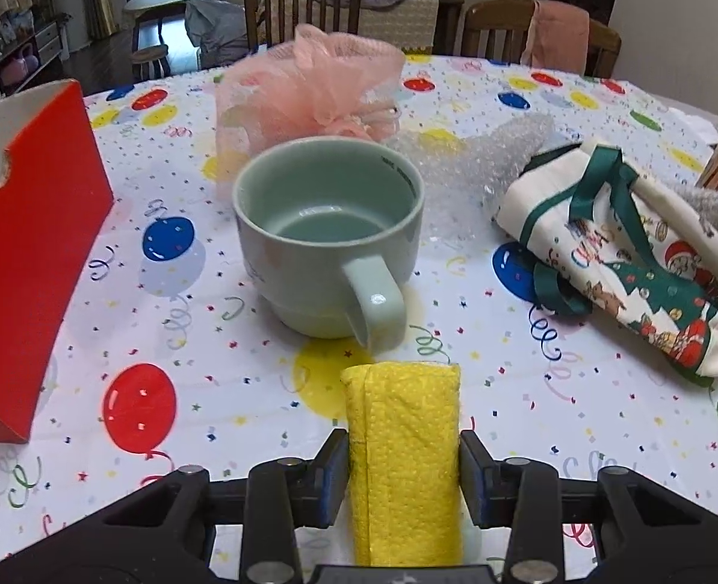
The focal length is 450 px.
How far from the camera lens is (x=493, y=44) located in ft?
2.948

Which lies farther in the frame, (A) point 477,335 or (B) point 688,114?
(B) point 688,114

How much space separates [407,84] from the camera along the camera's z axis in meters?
0.462

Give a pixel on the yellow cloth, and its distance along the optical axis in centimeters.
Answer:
(405, 461), 12.3 centimeters

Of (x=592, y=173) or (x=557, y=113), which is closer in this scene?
(x=592, y=173)

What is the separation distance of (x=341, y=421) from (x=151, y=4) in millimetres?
3272

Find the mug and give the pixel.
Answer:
[326,238]

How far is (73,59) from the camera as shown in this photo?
315.4 cm

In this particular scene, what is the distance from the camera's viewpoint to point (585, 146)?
290 millimetres

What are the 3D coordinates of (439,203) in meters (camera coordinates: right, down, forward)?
(0.055, -0.062, 0.307)

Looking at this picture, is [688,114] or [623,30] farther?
[623,30]

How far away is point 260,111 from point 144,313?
143mm

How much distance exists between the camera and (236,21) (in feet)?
6.584

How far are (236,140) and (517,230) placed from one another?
0.605 ft

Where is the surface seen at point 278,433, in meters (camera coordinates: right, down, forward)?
(-0.038, 0.064, 0.197)

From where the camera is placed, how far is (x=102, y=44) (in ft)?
10.976

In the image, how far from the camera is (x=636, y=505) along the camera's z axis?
0.067m

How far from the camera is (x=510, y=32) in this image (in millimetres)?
889

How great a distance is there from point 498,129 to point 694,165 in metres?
0.264
